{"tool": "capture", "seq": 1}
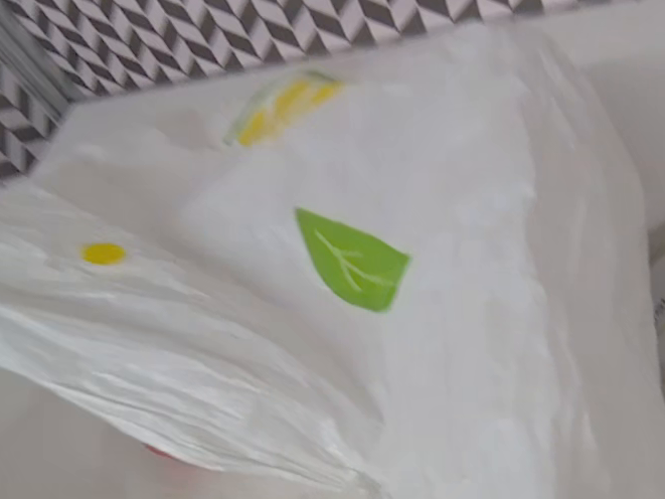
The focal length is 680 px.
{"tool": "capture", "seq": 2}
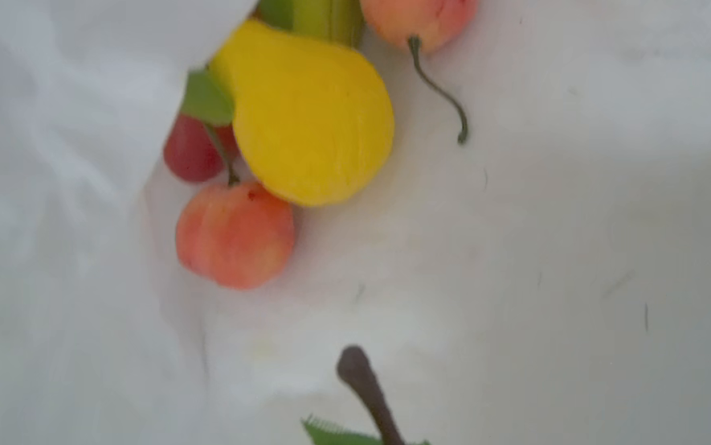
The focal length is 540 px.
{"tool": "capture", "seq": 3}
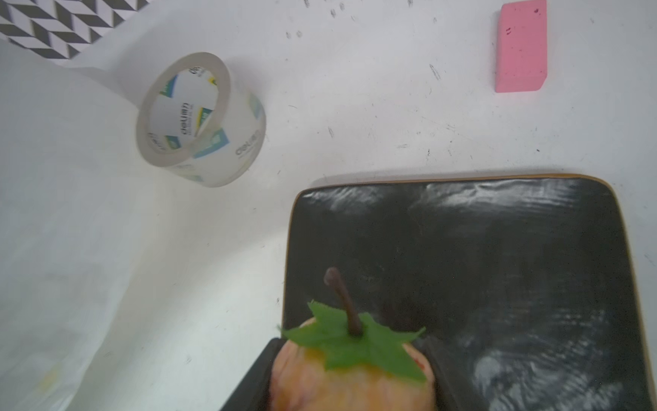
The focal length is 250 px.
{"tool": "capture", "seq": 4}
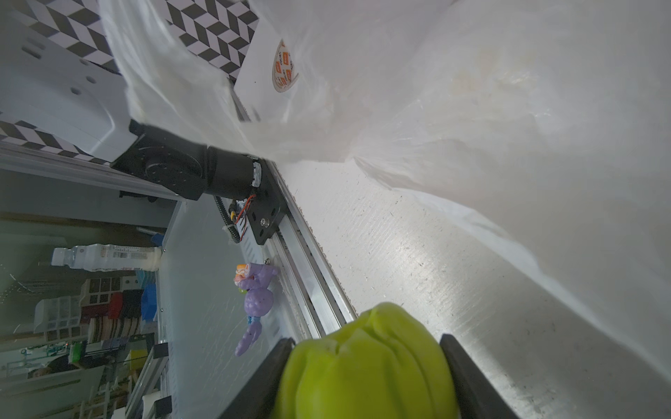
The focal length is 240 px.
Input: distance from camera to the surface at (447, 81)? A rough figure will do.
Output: 171 mm
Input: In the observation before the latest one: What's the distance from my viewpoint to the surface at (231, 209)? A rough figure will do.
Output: 240 mm
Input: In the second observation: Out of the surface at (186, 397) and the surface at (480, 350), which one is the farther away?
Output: the surface at (186, 397)
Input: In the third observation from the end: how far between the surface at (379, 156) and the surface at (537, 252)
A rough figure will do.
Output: 60 mm
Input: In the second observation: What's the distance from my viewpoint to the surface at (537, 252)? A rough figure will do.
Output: 171 mm
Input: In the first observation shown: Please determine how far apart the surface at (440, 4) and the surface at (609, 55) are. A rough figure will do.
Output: 144 mm
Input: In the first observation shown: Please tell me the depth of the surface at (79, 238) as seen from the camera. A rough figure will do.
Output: 231 mm
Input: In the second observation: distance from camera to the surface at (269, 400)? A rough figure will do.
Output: 205 mm
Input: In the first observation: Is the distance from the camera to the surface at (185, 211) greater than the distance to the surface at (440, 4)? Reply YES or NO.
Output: NO
